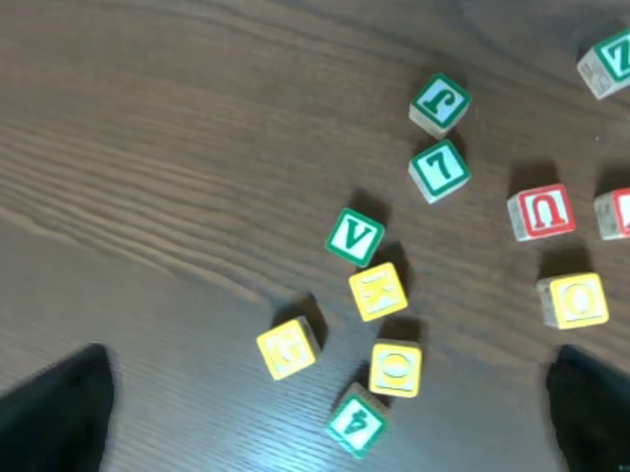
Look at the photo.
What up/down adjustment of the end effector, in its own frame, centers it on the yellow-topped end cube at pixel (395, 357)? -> down: 15.2 cm
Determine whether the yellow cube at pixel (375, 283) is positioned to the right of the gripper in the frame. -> yep
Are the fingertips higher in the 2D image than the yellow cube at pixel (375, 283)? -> nope
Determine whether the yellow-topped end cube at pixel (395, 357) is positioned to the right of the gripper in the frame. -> yep
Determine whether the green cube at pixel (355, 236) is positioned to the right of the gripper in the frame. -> yep
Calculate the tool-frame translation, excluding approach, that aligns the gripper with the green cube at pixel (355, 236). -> right: 1.9 cm; down: 9.1 cm
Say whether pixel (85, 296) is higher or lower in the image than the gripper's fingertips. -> higher
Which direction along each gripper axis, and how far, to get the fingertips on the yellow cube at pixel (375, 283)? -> right: 3.2 cm; down: 11.5 cm; forward: 19.0 cm
